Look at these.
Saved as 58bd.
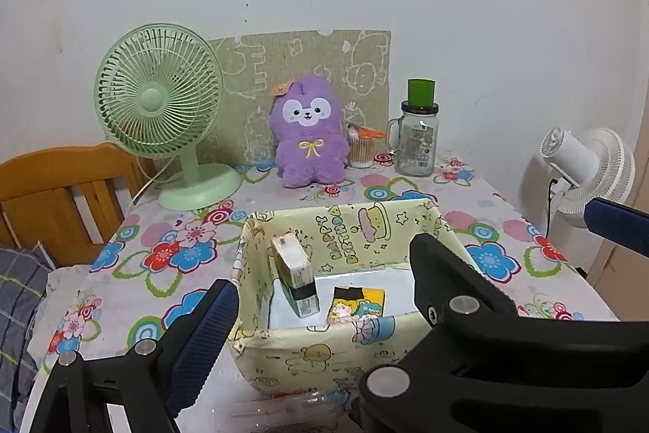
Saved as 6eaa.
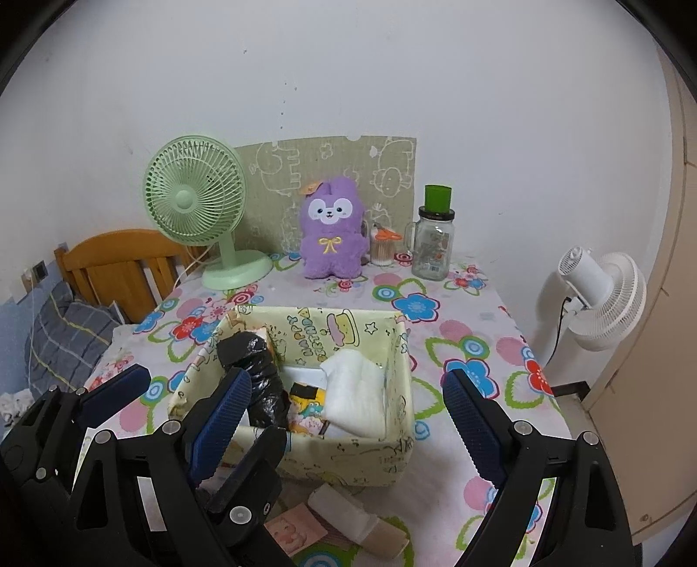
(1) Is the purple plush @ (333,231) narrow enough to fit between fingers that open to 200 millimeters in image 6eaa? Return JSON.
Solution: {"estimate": true}
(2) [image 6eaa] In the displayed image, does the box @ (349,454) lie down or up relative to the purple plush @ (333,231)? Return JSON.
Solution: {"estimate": "down"}
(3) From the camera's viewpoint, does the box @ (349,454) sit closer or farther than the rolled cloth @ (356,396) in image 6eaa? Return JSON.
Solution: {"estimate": "closer"}
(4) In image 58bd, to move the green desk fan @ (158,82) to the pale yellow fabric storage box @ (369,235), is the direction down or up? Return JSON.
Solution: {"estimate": "down"}
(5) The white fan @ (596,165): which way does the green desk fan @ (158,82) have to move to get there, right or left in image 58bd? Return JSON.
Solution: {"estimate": "right"}
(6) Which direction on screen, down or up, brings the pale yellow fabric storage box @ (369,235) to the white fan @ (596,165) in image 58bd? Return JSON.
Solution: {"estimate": "up"}
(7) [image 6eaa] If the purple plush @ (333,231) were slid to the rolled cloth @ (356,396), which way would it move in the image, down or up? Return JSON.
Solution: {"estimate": "down"}
